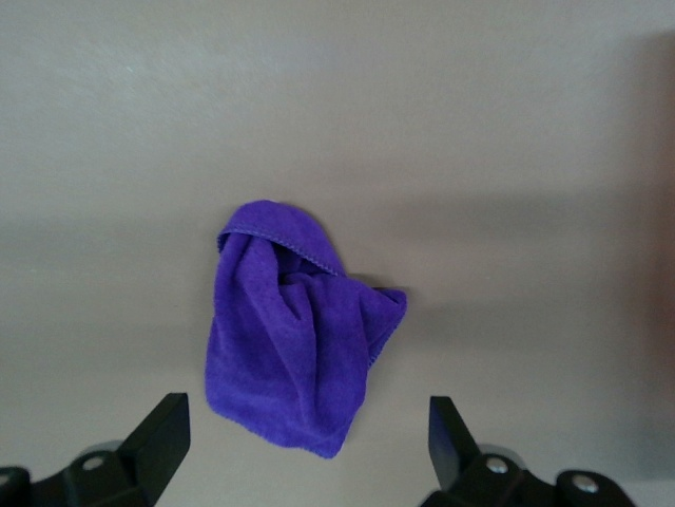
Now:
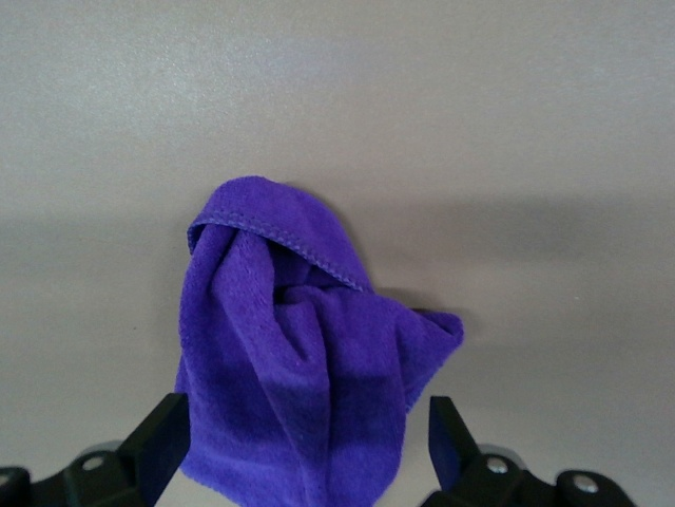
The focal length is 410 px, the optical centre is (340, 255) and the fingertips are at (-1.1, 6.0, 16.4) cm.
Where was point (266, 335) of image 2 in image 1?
[274, 303]
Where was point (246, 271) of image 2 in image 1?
[259, 264]
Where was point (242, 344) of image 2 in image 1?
[256, 313]
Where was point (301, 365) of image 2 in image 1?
[297, 322]
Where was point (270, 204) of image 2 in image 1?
[274, 218]
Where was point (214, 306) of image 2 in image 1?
[237, 288]
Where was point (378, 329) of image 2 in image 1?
[347, 300]
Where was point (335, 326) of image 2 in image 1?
[319, 299]
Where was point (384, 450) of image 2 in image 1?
[354, 383]
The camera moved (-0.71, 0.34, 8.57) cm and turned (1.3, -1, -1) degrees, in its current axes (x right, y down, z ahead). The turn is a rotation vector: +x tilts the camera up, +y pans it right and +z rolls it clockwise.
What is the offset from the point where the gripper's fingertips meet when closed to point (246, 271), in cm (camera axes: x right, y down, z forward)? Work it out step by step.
In image 1: (259, 264)
Lens distortion: small
Corrected for the turn = (259, 264) rotated by (-1.3, 1, 1) degrees = (266, 272)
Shift in x = 266 - 246 = 20 px
Pixels from centre = 266 - 340 = -74 px
Depth = (focal length * move right - pixels from centre * move ahead) / shift = (410 * (-0.71) - (-74) * 8.57) / 20 = (-291.1 - (-634.18)) / 20 = 343.08 / 20 = 17.2 cm
Right of the camera = (x - centre x) * depth / focal length = (246 - 340) * 17.2 / 410 = -3.9 cm
Down from the camera = (y - centre y) * depth / focal length = (271 - 255) * 17.2 / 410 = 0.7 cm
From the fingertips = (right, down, depth) - fingertips = (-3.9, 0.7, 17.2) - (-1.1, 6.0, 16.4) = (-2.8, -5.3, 0.8) cm
Would closing now pinch that exact spot? no
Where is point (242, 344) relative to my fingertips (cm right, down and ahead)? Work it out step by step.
In image 1: (256, 313)
Lens distortion: small
Corrected for the turn = (256, 313) rotated by (-1.3, 1, 1) degrees = (262, 321)
Shift in y = 321 - 344 = -23 px
Pixels from centre = 321 - 255 = 66 px
Depth = (focal length * move down - pixels from centre * move ahead) / shift = (410 * 0.34 - 66 * 8.57) / (-23) = (139.4 - 565.62) / (-23) = -426.22 / (-23) = 18.5 cm
Right of the camera = (x - centre x) * depth / focal length = (242 - 340) * 18.5 / 410 = -4.4 cm
Down from the camera = (y - centre y) * depth / focal length = (344 - 255) * 18.5 / 410 = 4.0 cm
From the fingertips = (right, down, depth) - fingertips = (-4.4, 4.0, 18.5) - (-1.1, 6.0, 16.4) = (-3.3, -2.0, 2.1) cm
Would closing now pinch that exact spot? no
